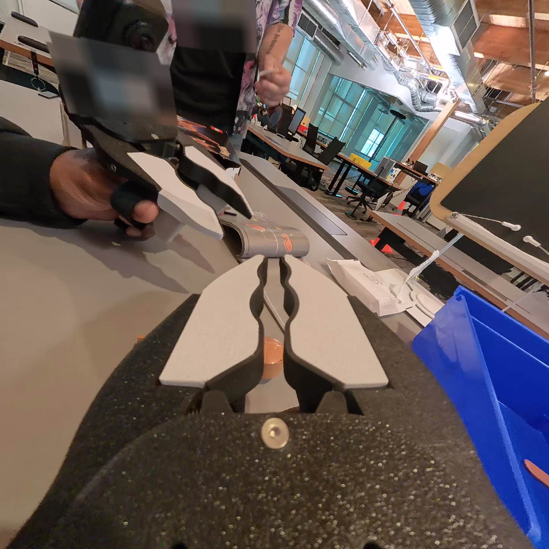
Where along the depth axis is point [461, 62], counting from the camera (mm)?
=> 3594 mm
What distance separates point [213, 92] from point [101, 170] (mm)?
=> 809 mm
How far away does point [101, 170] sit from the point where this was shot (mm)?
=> 200 mm
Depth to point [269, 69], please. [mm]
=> 576 mm
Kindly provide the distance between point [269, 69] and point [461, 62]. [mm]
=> 5049 mm
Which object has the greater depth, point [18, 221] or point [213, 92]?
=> point [213, 92]
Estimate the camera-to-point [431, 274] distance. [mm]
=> 1791 mm
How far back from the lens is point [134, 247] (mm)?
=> 266 mm
